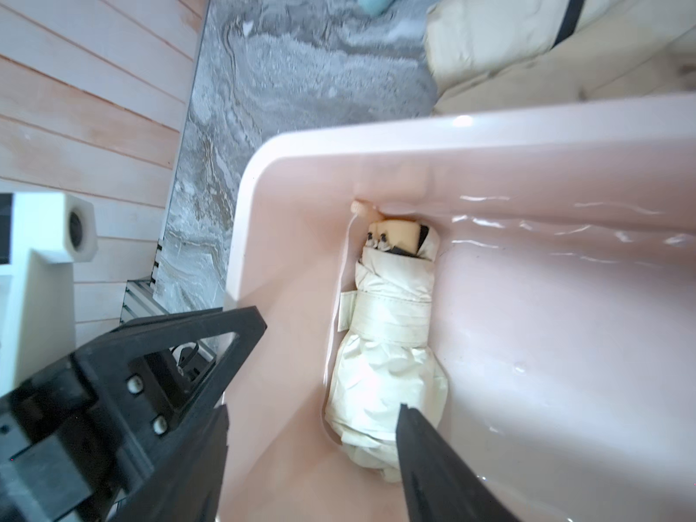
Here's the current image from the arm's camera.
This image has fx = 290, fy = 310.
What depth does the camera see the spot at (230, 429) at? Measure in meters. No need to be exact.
0.16 meters
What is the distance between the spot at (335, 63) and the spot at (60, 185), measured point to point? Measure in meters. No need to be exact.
0.41 meters
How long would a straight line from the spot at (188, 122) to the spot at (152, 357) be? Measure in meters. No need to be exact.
0.41 meters
